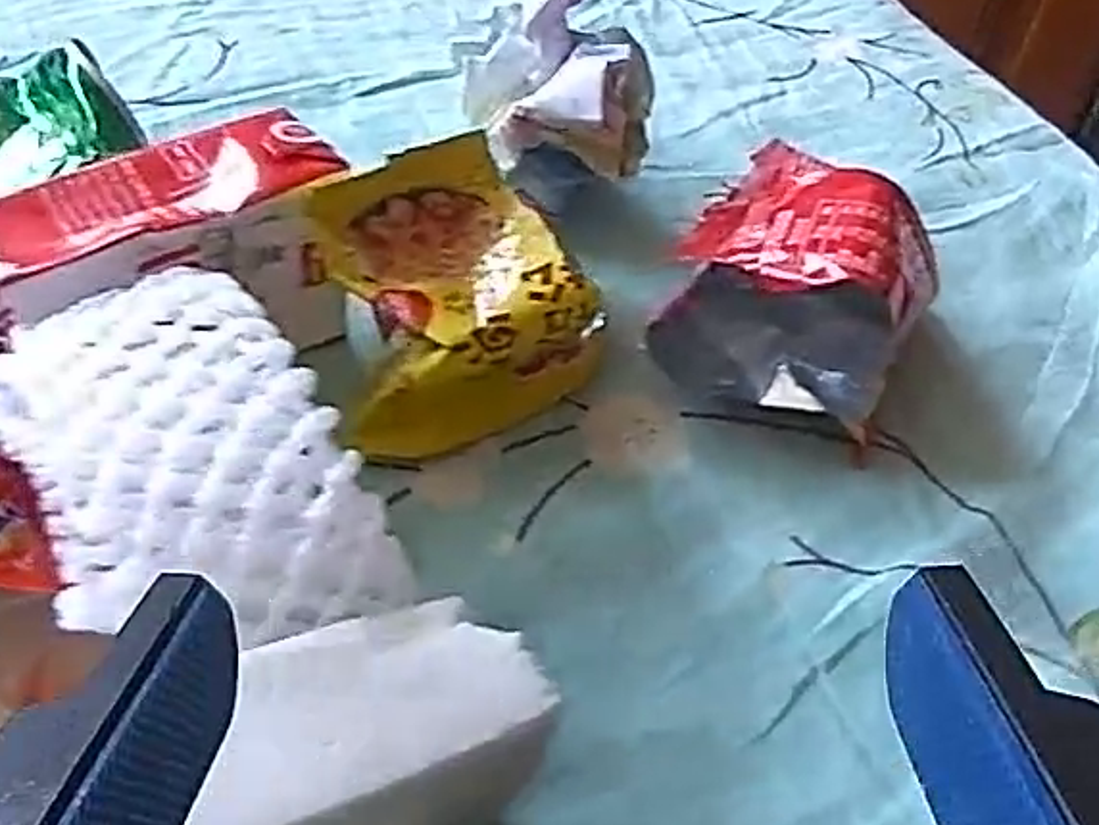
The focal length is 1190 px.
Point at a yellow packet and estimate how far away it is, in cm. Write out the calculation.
Pixel: (462, 295)
Edges: (394, 163), (500, 433)
Span in the image = √((500 − 394)² + (433 − 163)²) = 290 px
Real span ≈ 6.3 cm
Distance = focal length × real span ÷ span in the image = 1190 × 6.3 ÷ 290 = 25.9 cm
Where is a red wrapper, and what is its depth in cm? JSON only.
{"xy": [800, 279], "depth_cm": 24.9}
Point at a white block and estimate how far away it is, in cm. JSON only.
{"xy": [358, 758], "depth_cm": 15.2}
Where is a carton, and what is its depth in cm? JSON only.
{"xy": [148, 218], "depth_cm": 23.1}
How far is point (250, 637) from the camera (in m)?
0.166
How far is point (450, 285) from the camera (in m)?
0.246
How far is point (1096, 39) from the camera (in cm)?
78.0
